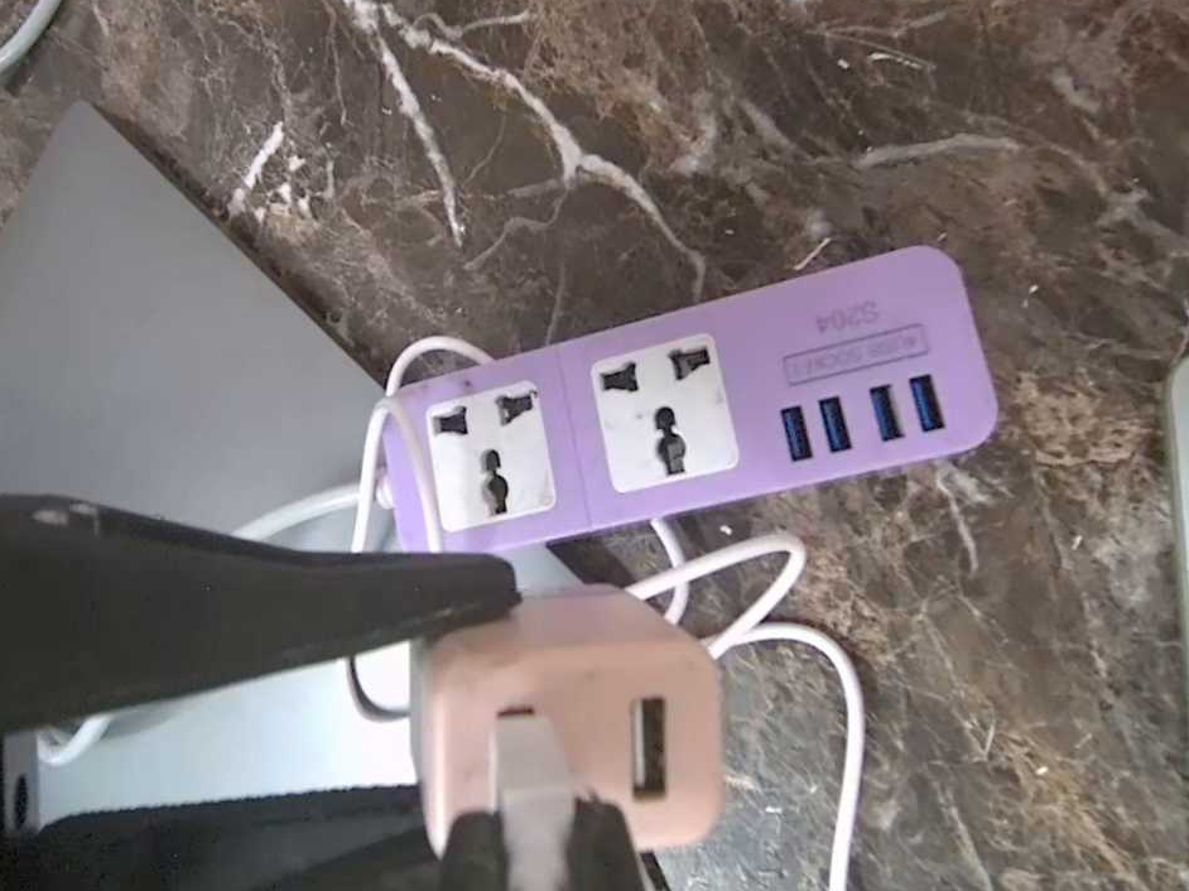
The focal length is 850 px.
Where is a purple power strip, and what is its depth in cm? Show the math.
Position in the image: (842, 360)
Opposite edges: (438, 480), (979, 338)
Span in pixels = √((979 − 438)² + (480 − 338)²) = 559 px
True span ≈ 14.3 cm
Distance = focal length × true span ÷ span in pixels = 850 × 14.3 ÷ 559 = 21.7 cm
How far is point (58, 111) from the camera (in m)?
0.368
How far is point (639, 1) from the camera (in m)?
0.276
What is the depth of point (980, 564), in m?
0.228
